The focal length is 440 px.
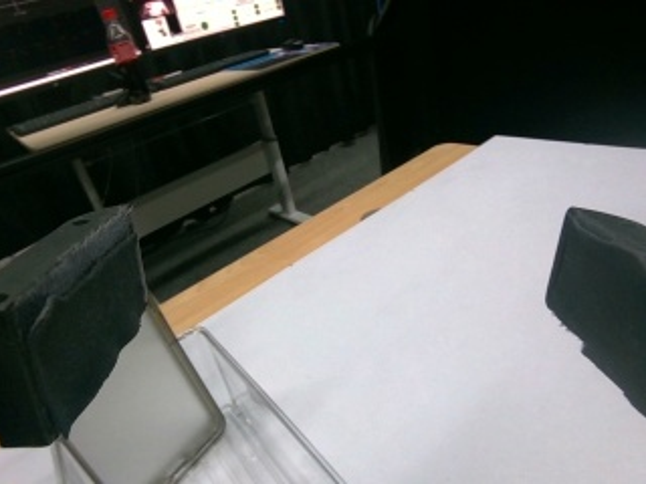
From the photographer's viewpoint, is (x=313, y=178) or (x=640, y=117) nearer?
(x=640, y=117)

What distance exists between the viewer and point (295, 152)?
2529mm

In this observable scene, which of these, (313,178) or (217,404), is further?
(313,178)

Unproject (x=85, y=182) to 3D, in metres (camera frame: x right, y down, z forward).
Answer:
(-0.795, -0.199, 1.445)

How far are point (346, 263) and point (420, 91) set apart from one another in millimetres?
1219

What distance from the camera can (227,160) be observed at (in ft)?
6.043

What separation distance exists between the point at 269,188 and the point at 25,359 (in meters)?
2.406

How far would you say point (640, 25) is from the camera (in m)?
0.914

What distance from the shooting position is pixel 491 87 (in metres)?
1.329

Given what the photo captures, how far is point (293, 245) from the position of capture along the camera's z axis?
0.542m

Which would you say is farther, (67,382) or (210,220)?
(210,220)

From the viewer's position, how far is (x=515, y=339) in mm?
319

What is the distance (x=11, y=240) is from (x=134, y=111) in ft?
3.200

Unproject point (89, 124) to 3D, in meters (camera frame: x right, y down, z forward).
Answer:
(-0.604, -0.306, 1.118)

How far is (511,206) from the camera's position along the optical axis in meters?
0.480

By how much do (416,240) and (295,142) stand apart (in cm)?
214.0

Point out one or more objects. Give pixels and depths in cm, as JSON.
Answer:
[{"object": "slab", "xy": [142, 404], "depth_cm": 25.9}]

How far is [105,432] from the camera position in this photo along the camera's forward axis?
0.243 meters
